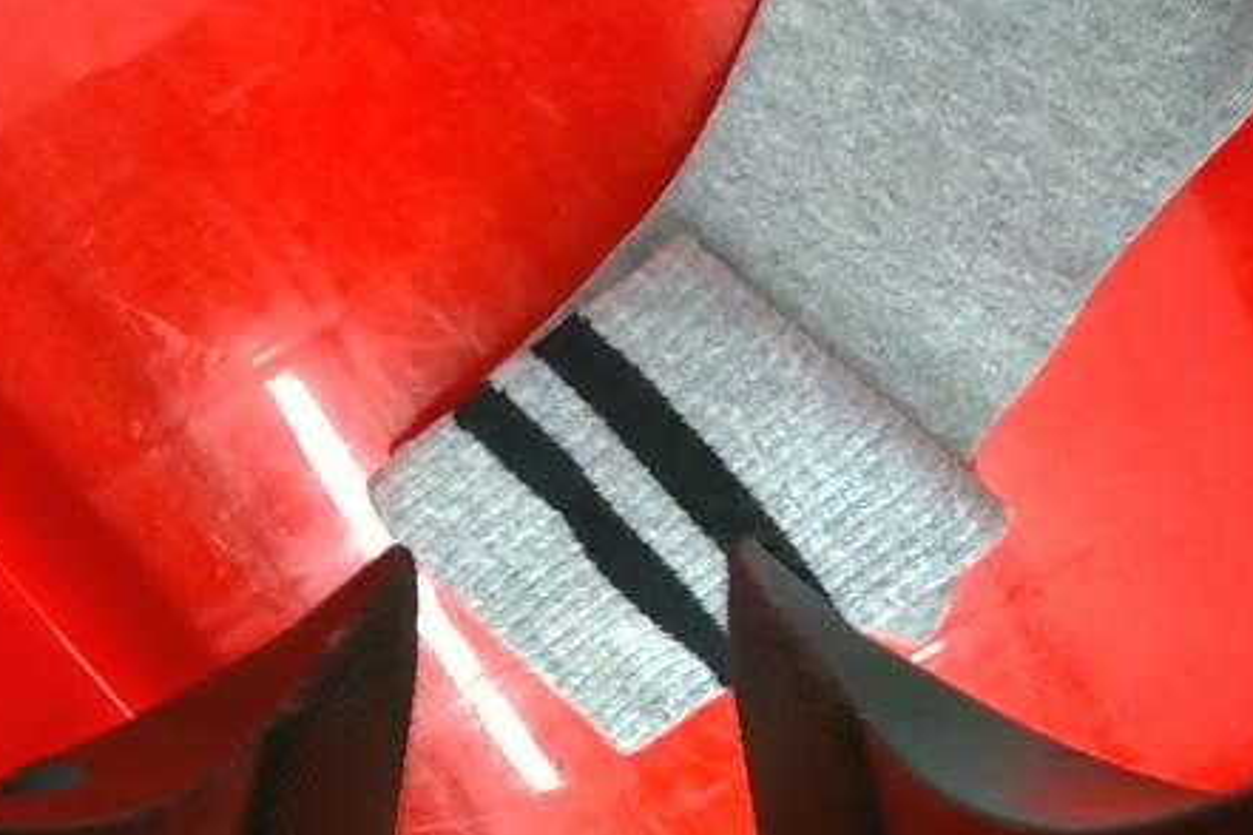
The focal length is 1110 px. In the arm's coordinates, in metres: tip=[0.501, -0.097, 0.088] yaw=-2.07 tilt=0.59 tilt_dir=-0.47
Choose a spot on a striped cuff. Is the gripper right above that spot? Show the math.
Striped cuff: at (671, 424)
Spot straight below the gripper: (580, 478)
Gap right in the image ~ 0.015 m
Gap up in the image ~ 0.009 m
Image right, in the arm's axes = (cos(yaw), sin(yaw)) = (cos(-2.07), sin(-2.07)) = (-0.479, -0.878)
Image up, in the arm's axes = (-sin(yaw), cos(yaw)) = (0.878, -0.479)
Move = gap right * image right + gap up * image up = 0.015 * (-0.479, -0.878) + 0.009 * (0.878, -0.479) = (0.001, -0.017) m
Target = tip + move = (0.501, -0.097) + (0.001, -0.017) = (0.502, -0.114) m
Distance to move = sqrt(0.001**2 + (-0.017)**2) = 0.017 m
Lined up (within 0.02 m)? 0.017 < 0.02, so yes
